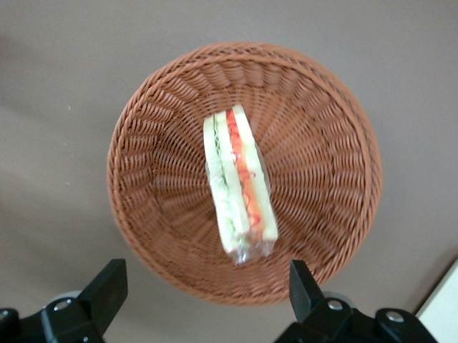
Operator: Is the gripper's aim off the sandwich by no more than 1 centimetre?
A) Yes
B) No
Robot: B
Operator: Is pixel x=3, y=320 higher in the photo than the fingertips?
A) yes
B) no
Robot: B
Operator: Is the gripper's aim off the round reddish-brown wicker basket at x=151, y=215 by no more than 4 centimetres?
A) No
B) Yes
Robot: A
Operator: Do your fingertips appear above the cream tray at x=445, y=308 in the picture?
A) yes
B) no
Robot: A
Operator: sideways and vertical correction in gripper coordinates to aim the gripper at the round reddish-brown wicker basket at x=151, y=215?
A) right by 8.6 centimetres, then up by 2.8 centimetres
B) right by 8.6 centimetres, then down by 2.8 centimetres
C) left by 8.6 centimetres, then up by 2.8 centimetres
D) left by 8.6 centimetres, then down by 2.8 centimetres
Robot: D
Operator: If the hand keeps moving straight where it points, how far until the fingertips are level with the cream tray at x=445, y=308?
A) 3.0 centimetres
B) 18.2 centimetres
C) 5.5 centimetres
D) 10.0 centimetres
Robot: B
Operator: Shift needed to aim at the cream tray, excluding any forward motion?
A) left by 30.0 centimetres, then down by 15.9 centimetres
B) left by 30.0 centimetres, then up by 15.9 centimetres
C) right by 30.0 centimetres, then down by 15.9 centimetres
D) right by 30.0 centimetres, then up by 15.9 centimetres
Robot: C
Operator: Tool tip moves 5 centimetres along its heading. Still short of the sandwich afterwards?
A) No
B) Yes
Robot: B
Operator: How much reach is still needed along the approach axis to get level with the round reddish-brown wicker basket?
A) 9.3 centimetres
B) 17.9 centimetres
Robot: B
